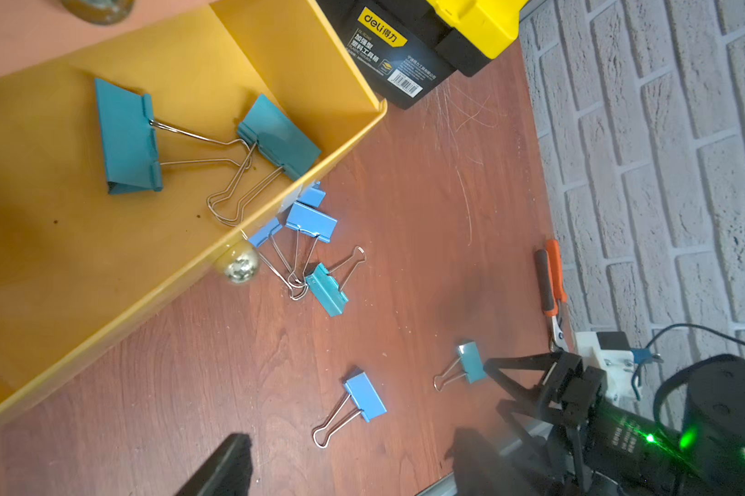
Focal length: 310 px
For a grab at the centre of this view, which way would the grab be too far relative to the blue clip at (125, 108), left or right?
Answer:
right
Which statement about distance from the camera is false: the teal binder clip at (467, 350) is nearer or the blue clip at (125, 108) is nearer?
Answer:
the teal binder clip is nearer
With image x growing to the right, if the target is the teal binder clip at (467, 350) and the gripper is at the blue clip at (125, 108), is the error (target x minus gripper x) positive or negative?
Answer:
positive
